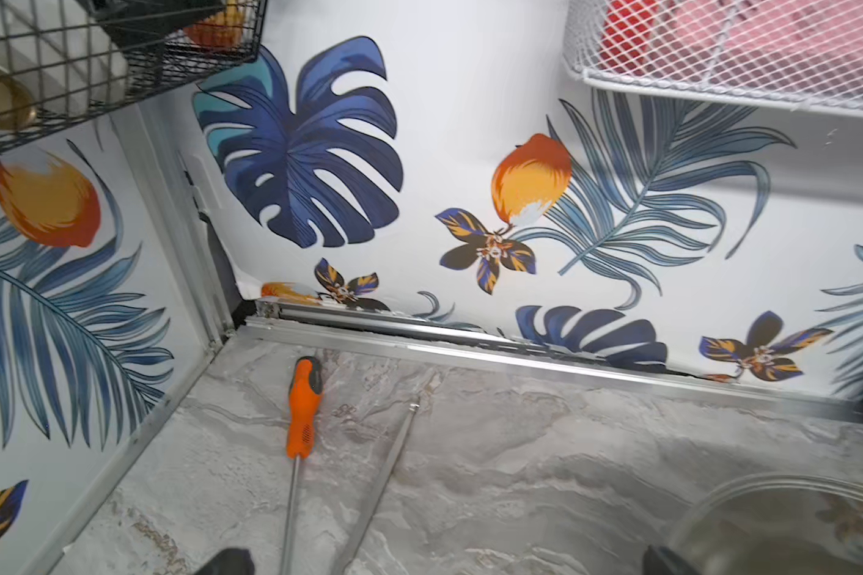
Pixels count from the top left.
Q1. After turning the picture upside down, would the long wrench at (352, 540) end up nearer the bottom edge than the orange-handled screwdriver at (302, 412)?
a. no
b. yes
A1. a. no

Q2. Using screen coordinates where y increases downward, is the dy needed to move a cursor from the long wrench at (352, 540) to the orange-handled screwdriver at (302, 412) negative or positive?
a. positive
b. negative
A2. b. negative

